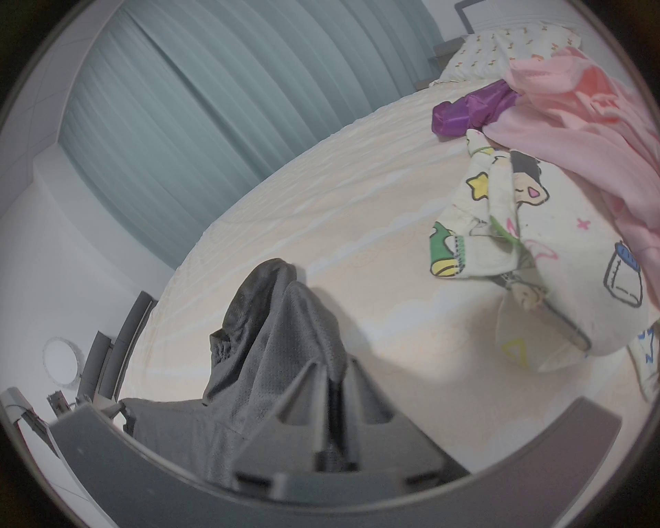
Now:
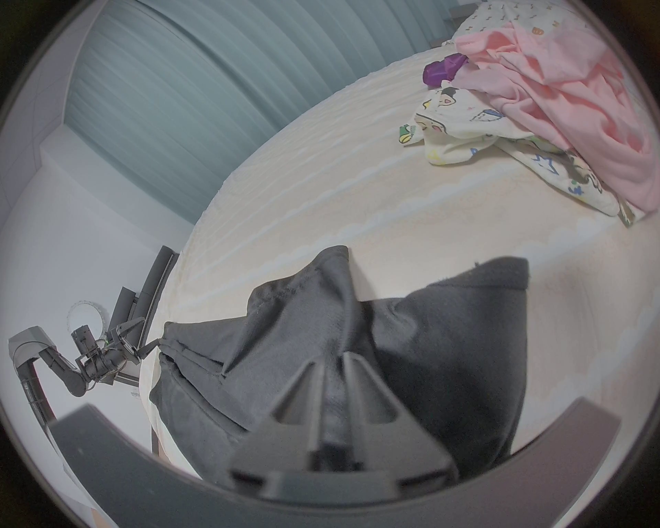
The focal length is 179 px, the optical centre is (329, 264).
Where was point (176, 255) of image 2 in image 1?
[155, 302]
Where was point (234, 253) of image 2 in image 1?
[182, 378]
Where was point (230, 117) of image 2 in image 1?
[214, 163]
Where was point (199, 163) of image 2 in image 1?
[181, 208]
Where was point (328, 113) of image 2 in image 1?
[309, 169]
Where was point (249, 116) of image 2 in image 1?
[233, 163]
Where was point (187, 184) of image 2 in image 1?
[170, 228]
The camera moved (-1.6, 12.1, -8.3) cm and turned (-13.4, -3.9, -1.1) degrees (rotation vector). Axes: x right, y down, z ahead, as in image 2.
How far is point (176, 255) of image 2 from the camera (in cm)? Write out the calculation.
In image 1: (155, 302)
Lens distortion: too large to triangulate
Estimated depth: about 172.6 cm
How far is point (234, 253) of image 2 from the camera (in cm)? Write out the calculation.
In image 1: (182, 378)
Lens distortion: too large to triangulate
Estimated depth: about 29.6 cm
